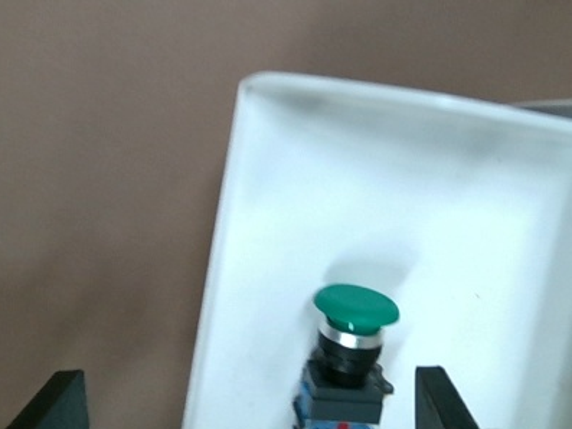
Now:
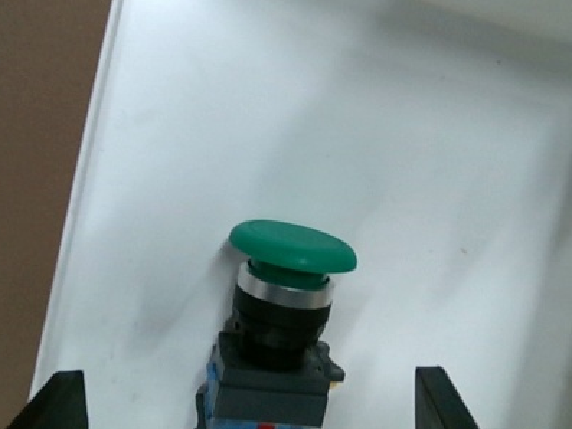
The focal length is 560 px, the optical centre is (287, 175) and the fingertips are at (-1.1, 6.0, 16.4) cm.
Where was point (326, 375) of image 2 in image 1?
[381, 389]
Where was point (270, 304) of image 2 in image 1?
[342, 346]
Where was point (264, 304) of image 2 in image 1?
[339, 346]
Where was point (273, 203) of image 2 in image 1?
[341, 272]
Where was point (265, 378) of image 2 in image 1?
[341, 393]
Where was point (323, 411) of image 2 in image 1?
[380, 413]
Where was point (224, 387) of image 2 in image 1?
[315, 400]
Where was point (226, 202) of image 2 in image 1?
[309, 274]
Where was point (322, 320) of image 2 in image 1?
[377, 354]
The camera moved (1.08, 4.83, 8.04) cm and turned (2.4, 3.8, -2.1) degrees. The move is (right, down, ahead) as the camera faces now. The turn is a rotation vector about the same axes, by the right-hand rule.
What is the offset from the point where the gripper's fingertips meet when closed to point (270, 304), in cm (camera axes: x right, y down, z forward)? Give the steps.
Same point in image 1: (342, 346)
Lens distortion: small
Corrected for the turn = (342, 346) rotated by (-2.4, -3.8, 2.1) degrees = (298, 373)
Parallax in y = 373 - 304 = 69 px
Pixels from centre = 373 - 175 = 198 px
Depth = (focal length * move down - pixels from centre * move ahead) / parallax = (560 * 4.83 - 198 * 8.04) / 69 = (2704.8 - 1591.92) / 69 = 1112.88 / 69 = 16.1 cm
Right of the camera = (x - centre x) * depth / focal length = (270 - 287) * 16.1 / 560 = -0.5 cm
Down from the camera = (y - centre y) * depth / focal length = (304 - 175) * 16.1 / 560 = 3.7 cm
From the fingertips = (right, down, depth) - fingertips = (-0.5, 3.7, 16.1) - (-1.1, 6.0, 16.4) = (0.6, -2.3, -0.3) cm
Is that point where the fingertips would close? no
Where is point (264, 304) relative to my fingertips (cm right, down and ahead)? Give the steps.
Same point in image 1: (339, 346)
Lens distortion: small
Corrected for the turn = (339, 346) rotated by (-2.4, -3.8, 2.1) degrees = (295, 372)
Parallax in y = 372 - 304 = 68 px
Pixels from centre = 372 - 175 = 197 px
Depth = (focal length * move down - pixels from centre * move ahead) / parallax = (560 * 4.83 - 197 * 8.04) / 68 = (2704.8 - 1583.88) / 68 = 1120.92 / 68 = 16.5 cm
Right of the camera = (x - centre x) * depth / focal length = (264 - 287) * 16.5 / 560 = -0.7 cm
Down from the camera = (y - centre y) * depth / focal length = (304 - 175) * 16.5 / 560 = 3.8 cm
From the fingertips = (right, down, depth) - fingertips = (-0.7, 3.8, 16.5) - (-1.1, 6.0, 16.4) = (0.4, -2.2, 0.1) cm
Is that point where the fingertips would close? no
